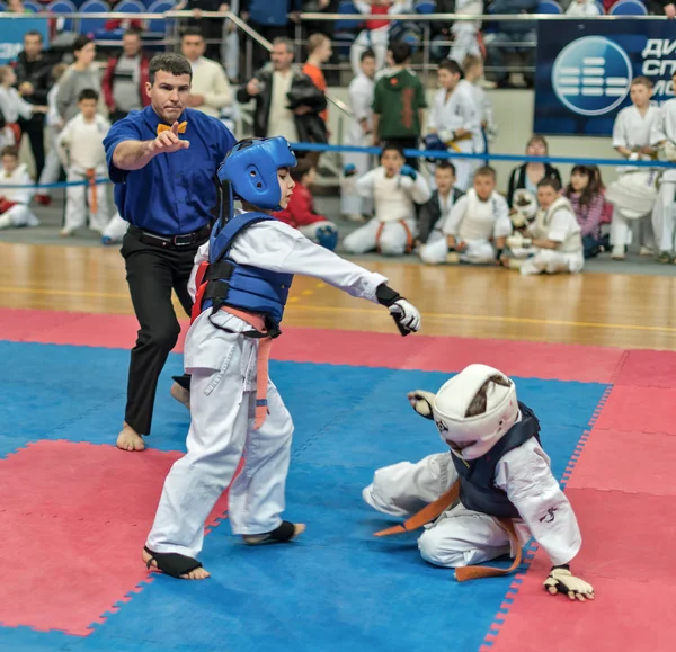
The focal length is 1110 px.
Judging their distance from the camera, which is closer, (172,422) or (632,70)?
(172,422)

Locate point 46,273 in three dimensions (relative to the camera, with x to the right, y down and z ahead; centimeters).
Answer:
(-281, -51, 1069)

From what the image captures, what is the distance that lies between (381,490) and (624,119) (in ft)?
26.5

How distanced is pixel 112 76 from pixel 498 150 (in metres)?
5.06

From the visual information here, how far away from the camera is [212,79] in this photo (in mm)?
12461

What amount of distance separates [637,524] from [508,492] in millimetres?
950

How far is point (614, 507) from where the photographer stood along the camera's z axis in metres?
4.94

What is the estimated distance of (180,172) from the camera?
5668 mm

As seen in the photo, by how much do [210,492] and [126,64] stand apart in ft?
35.4

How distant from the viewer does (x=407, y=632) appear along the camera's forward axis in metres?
3.73

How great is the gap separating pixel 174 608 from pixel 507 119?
11.3 meters

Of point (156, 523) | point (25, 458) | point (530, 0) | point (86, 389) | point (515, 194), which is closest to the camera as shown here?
point (156, 523)

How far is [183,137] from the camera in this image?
5.71 meters

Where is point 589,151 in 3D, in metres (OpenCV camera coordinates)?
(2.98, -2.07, 13.12)

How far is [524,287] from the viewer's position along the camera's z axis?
33.6ft

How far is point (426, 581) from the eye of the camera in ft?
13.7

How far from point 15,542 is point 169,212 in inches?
77.1

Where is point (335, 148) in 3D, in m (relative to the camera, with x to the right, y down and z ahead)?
(-0.03, -1.98, 12.31)

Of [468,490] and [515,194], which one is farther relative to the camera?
[515,194]

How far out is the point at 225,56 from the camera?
14.6m

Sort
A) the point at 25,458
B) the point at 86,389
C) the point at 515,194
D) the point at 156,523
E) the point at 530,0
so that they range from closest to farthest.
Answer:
the point at 156,523
the point at 25,458
the point at 86,389
the point at 515,194
the point at 530,0

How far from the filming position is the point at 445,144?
12.5 m

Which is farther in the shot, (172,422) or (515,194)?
(515,194)
